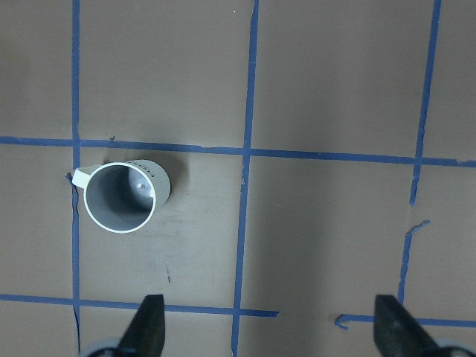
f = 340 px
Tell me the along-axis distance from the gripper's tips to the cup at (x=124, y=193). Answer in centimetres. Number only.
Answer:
33.4
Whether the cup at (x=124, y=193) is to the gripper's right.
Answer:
No
